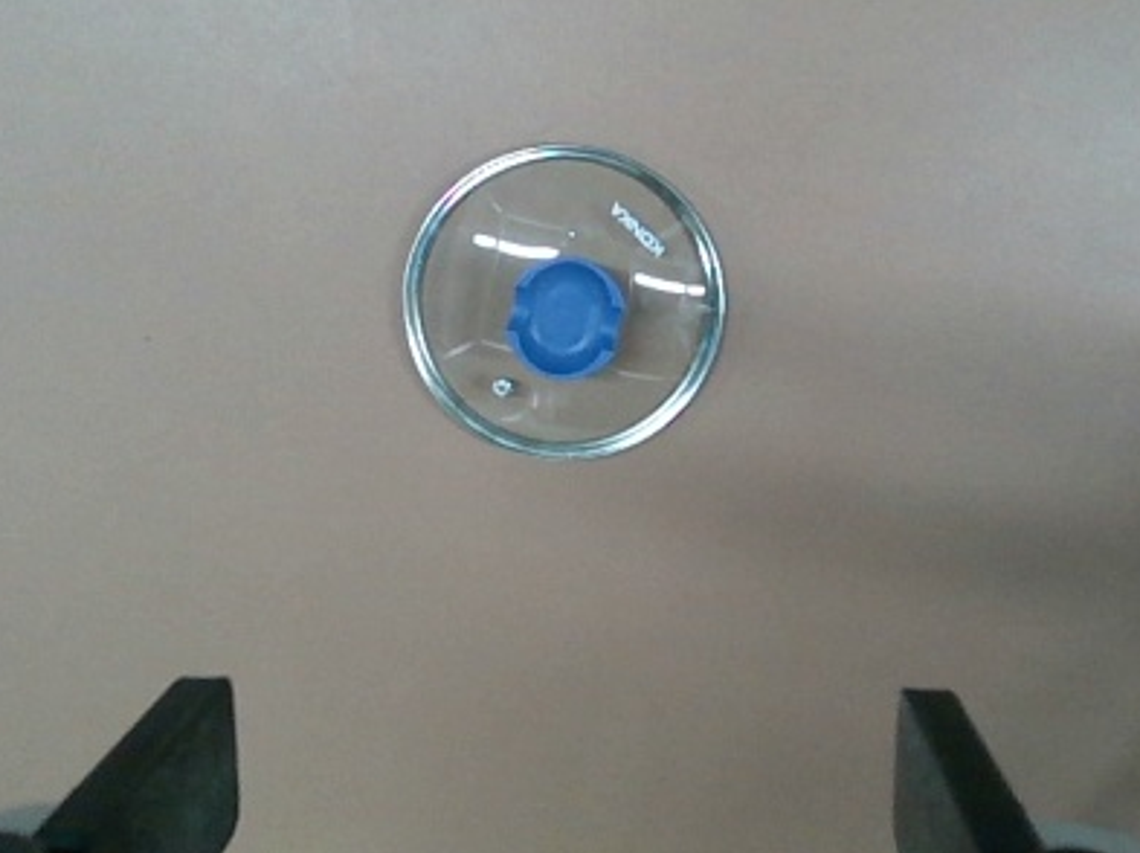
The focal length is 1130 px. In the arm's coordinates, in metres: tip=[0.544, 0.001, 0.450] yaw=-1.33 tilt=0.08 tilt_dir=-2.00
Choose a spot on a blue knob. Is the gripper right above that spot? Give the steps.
Blue knob: pixel (567, 303)
Going straight down, the gripper lands at: (568, 345)
Gap right in the picture ≈ 0.000 m
Gap up in the picture ≈ 0.021 m
Picture right, in the arm's axes = (cos(yaw), sin(yaw)) = (cos(-1.33), sin(-1.33)) = (0.238, -0.971)
Picture up, in the arm's axes = (-sin(yaw), cos(yaw)) = (0.971, 0.238)
Move = gap right · picture right + gap up · picture up = 0.000 · (0.238, -0.971) + 0.021 · (0.971, 0.238) = (0.020, 0.005) m
Target = tip + move = (0.544, 0.001) + (0.020, 0.005) = (0.564, 0.006) m
Length of the move = √(0.020² + 0.005²) = 0.021 m
Lined up (within 0.02 m)? 0.021 ≥ 0.02, so no
